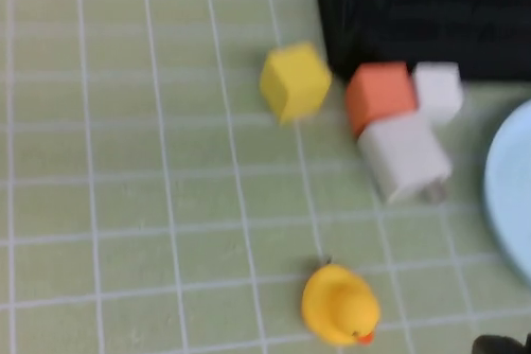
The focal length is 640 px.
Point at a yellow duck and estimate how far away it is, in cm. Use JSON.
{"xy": [341, 308], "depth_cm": 37.5}
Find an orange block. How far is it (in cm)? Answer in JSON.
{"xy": [378, 91], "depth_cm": 44.6}
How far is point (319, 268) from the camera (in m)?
0.419
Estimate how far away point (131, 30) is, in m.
0.471
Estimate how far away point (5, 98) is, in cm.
42.8
